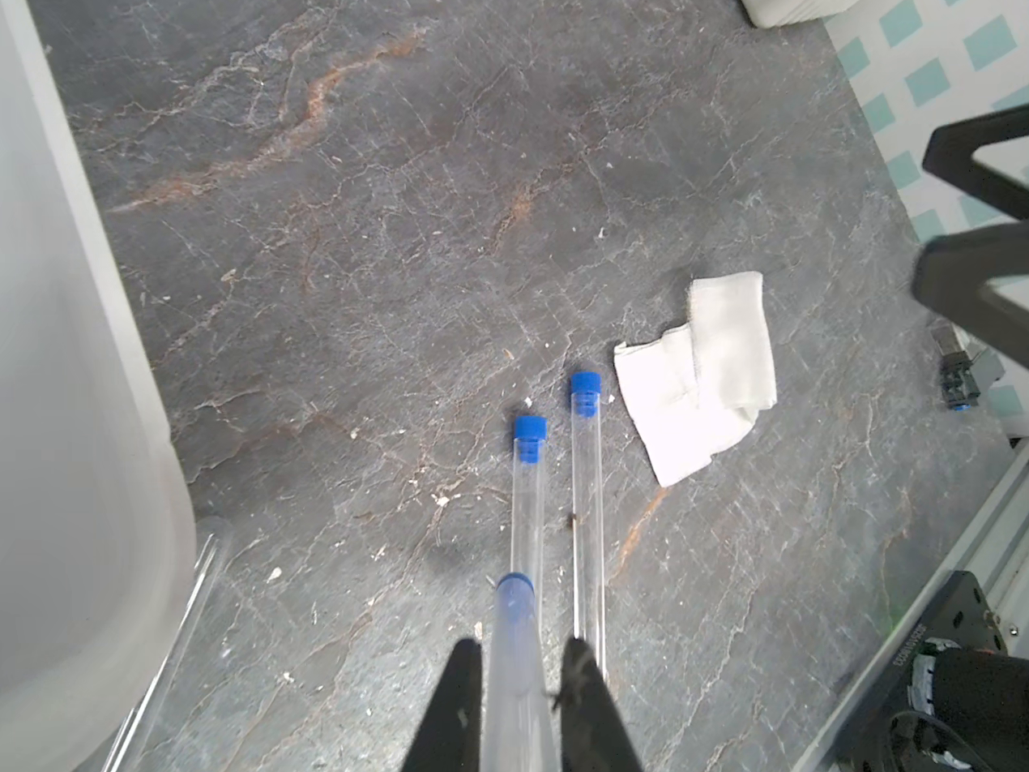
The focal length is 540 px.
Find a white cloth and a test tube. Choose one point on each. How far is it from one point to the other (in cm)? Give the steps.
White cloth: at (705, 365), depth: about 32.1 cm
Test tube: at (586, 382), depth: about 27.8 cm
Offset in the image plane: about 7.6 cm
Depth offset = 32.1 - 27.8 = 4.3 cm
Distance = sqrt(offset in the image plane^2 + depth offset^2) = sqrt(7.6^2 + 4.3^2) = 8.7 cm
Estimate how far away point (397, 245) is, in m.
0.262
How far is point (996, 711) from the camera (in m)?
0.312
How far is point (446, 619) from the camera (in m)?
0.232
